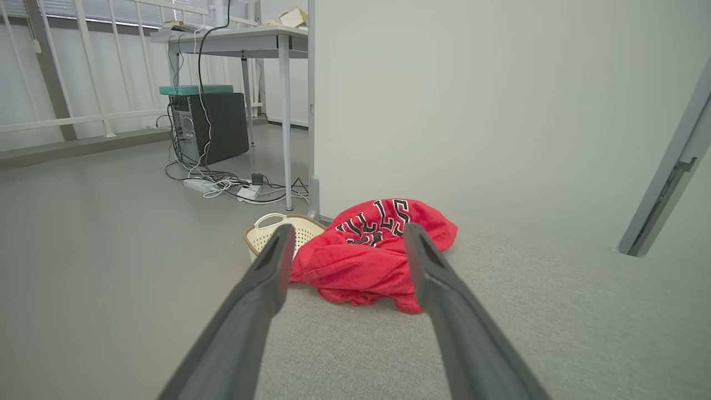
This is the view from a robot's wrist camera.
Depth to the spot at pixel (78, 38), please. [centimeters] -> 191 cm
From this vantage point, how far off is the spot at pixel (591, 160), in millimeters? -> 650 mm
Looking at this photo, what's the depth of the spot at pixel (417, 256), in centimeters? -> 9 cm
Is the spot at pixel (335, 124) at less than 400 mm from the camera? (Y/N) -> N
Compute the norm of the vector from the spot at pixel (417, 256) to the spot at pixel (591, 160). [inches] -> 32 in
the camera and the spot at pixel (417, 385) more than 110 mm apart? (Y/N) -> Y
